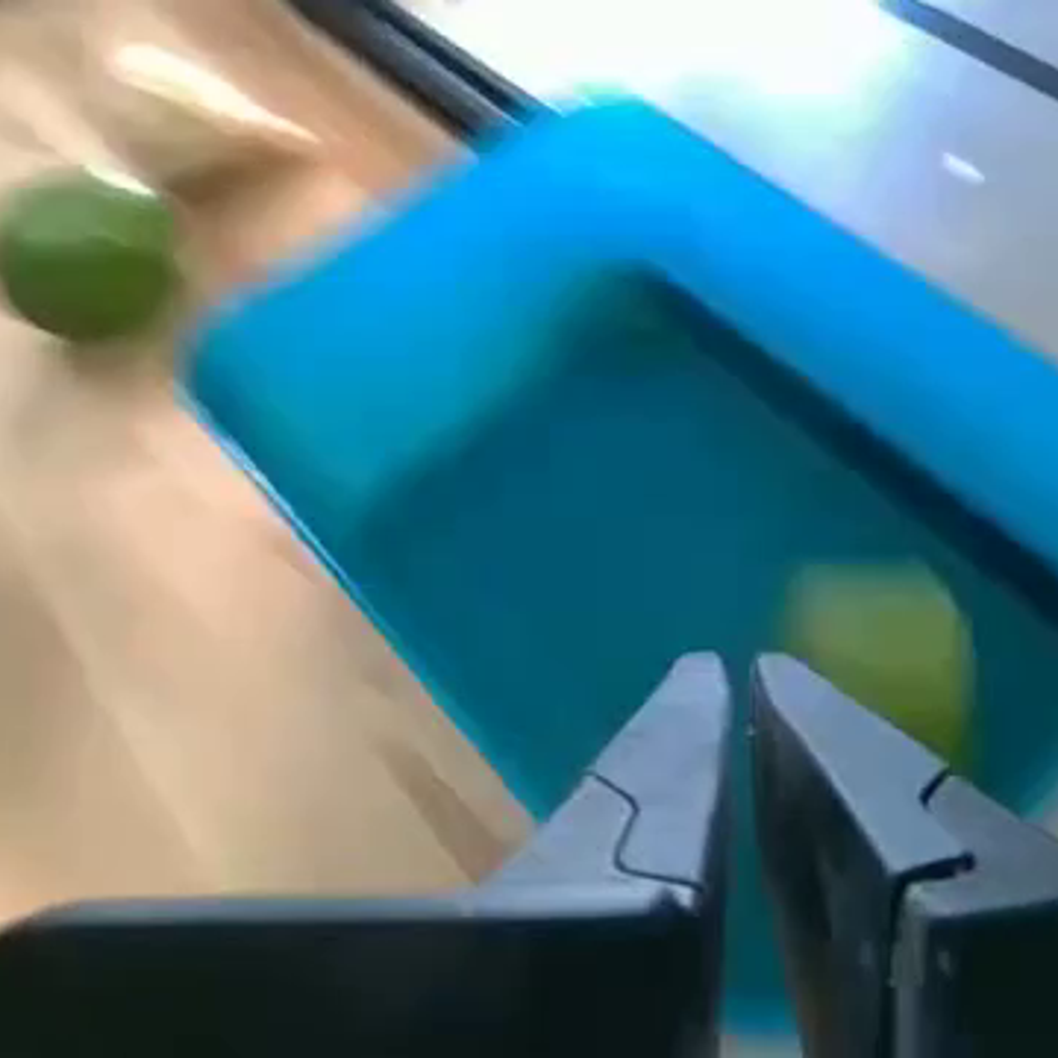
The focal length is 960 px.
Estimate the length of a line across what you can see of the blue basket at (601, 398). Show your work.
Physical size ≈ 14.2 cm
Edges: (450, 715), (951, 301)
Size in the image = √((951 − 450)² + (715 − 301)²) = 650 px
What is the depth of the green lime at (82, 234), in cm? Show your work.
Physical size ≈ 4.8 cm
Edges: (82, 171), (82, 339)
Size in the image = 339 − 171 = 168 px
Depth = focal length × physical size ÷ size in the image = 960 × 4.8 ÷ 168 = 27.4 cm
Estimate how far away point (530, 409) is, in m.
0.265
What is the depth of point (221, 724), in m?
0.226
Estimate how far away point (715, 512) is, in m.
0.245
